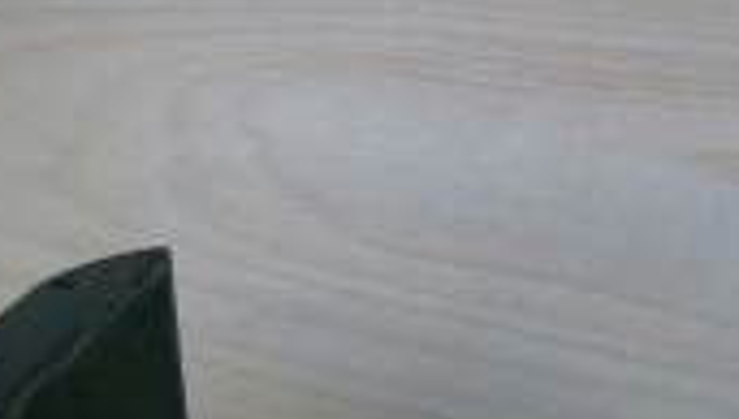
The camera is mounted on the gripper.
In this image, is the point at <378, 347> over 25 cm away from the camera?
Answer:
no
Of the point at <101, 105> and the point at <563, 166>, is the latter farther from the camera?
Answer:
no
depth check: the point at <200, 291> beyond the point at <6, 403>?
Answer:
yes
6 cm: is the point at <205, 265> farther than that from the camera?
Answer:
yes
Measure how far the point at <200, 291> and the point at <6, 403> are from each other. (Unit: cm) Digits only.
Answer:
7.4
I'd like the distance from the camera to the point at <296, 97>. (Unit: cm) Digits only.
Answer:
15.2
Measure the point at <378, 347> to the point at <296, 97>, straight line. (Unit: cm) Digits only.
Answer:
4.5
